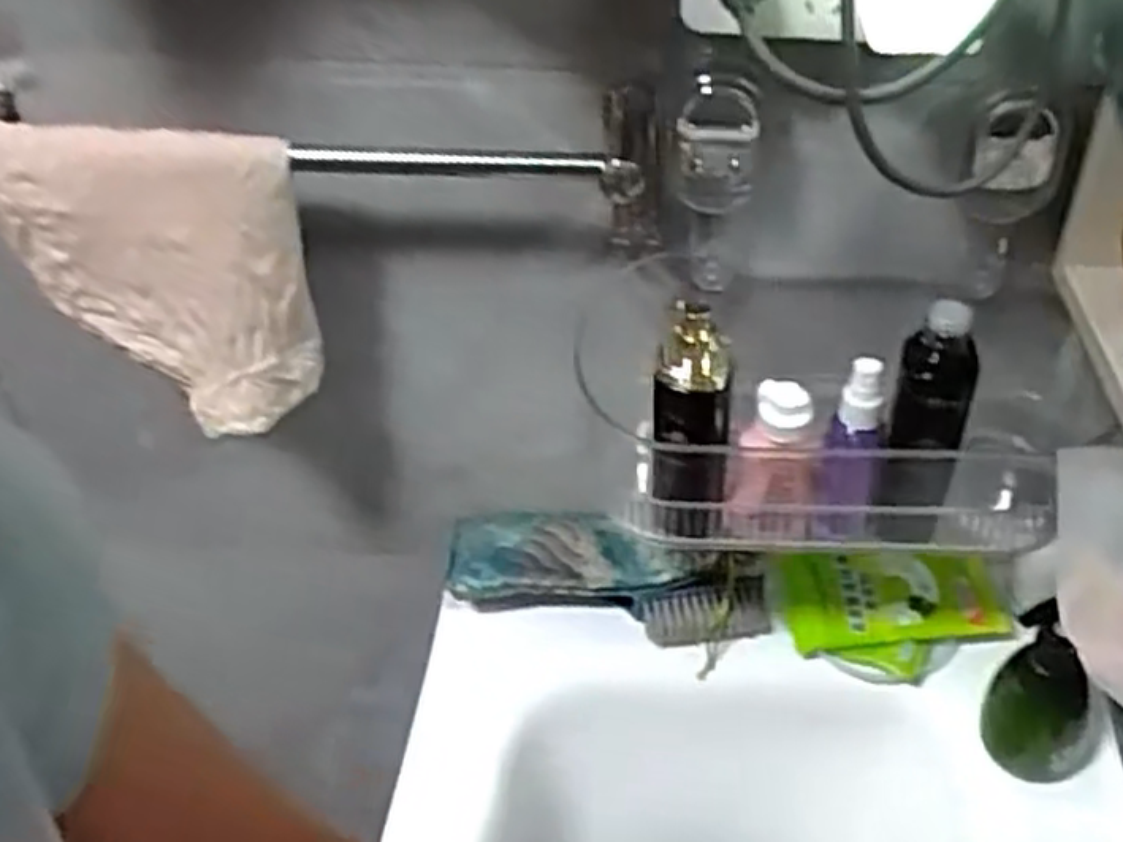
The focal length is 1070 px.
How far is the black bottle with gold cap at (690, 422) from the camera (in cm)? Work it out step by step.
Endpoints: (698, 300), (683, 536)
Physical span ≈ 12.9 cm
Apparent span = √((698 − 683)² + (536 − 300)²) = 236 px
Depth = focal length × physical span / apparent span = 1070 × 12.9 / 236 = 58.5 cm
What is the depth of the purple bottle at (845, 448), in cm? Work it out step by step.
Endpoints: (864, 355), (838, 539)
Physical span ≈ 10.2 cm
Apparent span = √((864 − 838)² + (539 − 355)²) = 186 px
Depth = focal length × physical span / apparent span = 1070 × 10.2 / 186 = 58.7 cm
